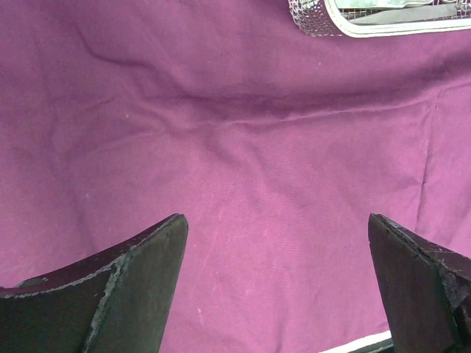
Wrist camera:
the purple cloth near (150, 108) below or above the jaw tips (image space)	above
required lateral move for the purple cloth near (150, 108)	left
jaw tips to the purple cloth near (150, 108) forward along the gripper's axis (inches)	3.9
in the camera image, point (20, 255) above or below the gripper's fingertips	below
